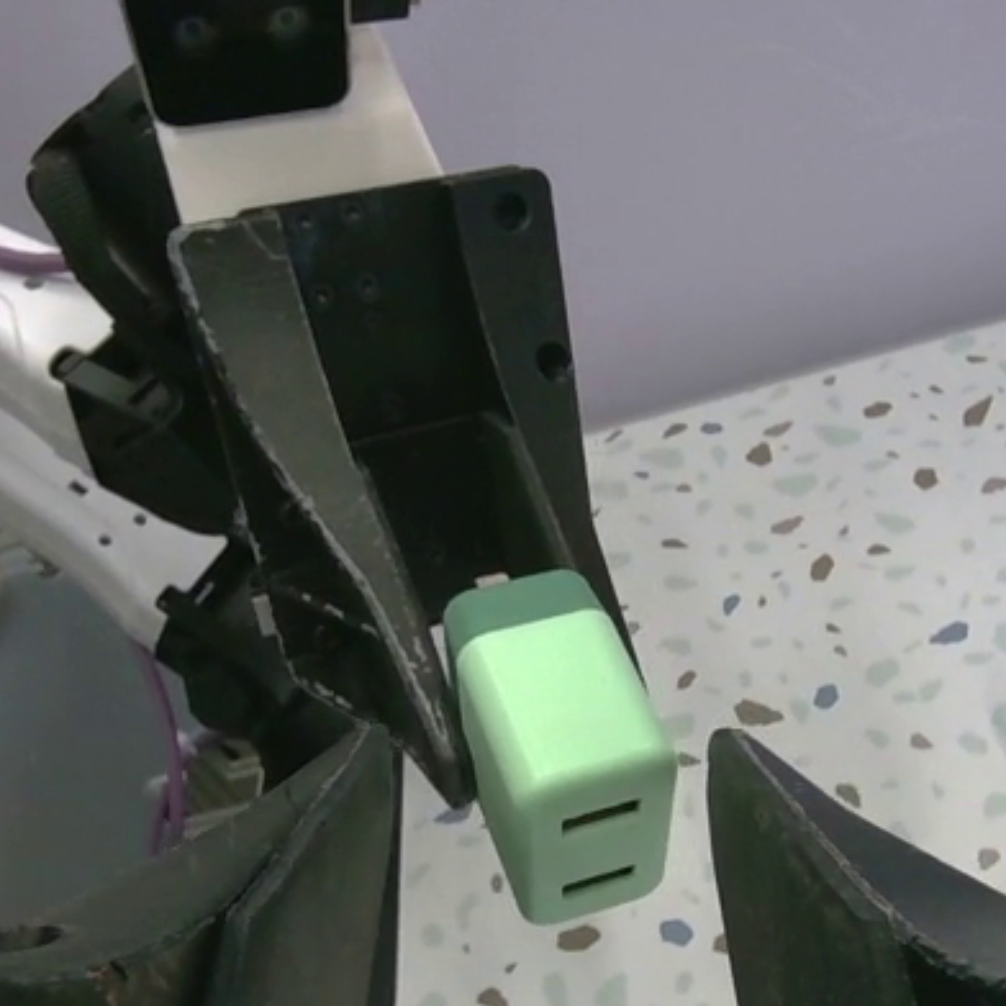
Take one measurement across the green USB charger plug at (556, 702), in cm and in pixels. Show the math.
Real size ≈ 5.5 cm
Edge pixels: (522, 579), (613, 906)
Size in the image = √((613 - 522)² + (906 - 579)²) = 339 px
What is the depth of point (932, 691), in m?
0.501
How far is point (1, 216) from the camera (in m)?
0.612
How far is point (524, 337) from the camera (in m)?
0.208
